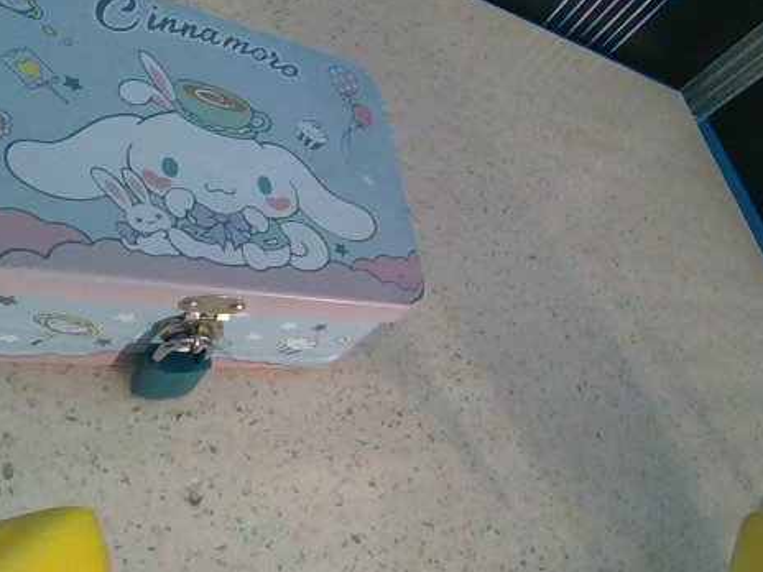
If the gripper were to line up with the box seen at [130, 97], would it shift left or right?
left

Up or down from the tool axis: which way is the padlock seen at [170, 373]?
down

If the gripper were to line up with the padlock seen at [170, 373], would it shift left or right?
left

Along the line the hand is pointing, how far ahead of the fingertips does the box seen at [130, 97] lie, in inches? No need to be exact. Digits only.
6

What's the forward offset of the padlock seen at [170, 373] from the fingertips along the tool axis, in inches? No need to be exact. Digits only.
5

